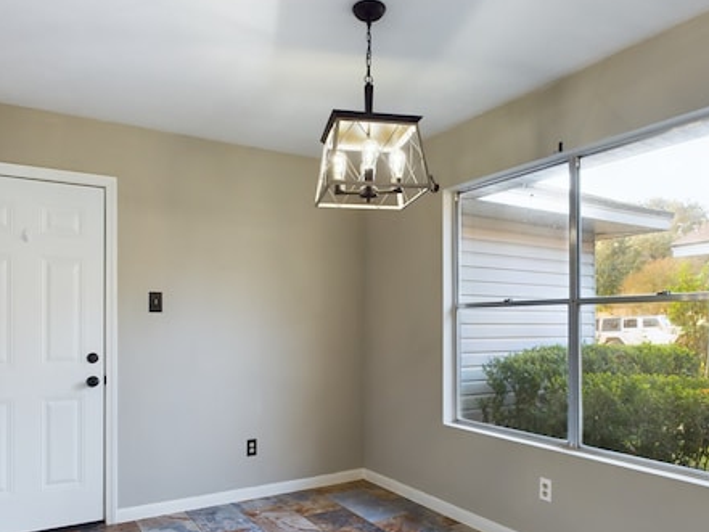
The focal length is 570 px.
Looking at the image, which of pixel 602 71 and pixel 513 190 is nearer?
pixel 602 71

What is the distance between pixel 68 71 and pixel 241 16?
106cm

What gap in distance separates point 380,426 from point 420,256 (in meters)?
1.30

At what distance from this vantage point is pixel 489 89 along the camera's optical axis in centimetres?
306

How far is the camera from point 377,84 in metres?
2.97

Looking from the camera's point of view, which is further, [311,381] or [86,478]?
[311,381]

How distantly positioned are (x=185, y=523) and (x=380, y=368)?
1656mm

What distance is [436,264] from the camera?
3640 mm

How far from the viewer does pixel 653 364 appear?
8.17ft

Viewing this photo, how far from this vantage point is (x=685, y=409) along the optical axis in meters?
2.35

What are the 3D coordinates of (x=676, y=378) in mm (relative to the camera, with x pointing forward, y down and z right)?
(2400, 483, 1370)

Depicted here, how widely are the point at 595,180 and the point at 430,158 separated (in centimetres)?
127

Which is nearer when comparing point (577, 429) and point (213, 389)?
point (577, 429)

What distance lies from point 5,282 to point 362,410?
2.50 metres

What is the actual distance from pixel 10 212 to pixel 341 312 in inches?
86.4

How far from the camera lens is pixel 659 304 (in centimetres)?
248

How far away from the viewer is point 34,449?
317 cm

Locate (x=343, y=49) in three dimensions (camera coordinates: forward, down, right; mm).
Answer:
(2612, -954, -51)

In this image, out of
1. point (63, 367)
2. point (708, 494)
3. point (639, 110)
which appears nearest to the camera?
point (708, 494)

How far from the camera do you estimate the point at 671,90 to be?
245 cm

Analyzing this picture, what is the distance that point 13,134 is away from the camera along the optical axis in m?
3.24

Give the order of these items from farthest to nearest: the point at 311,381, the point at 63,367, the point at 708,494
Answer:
1. the point at 311,381
2. the point at 63,367
3. the point at 708,494

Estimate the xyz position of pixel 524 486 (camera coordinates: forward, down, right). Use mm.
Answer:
(2933, 1168, 902)
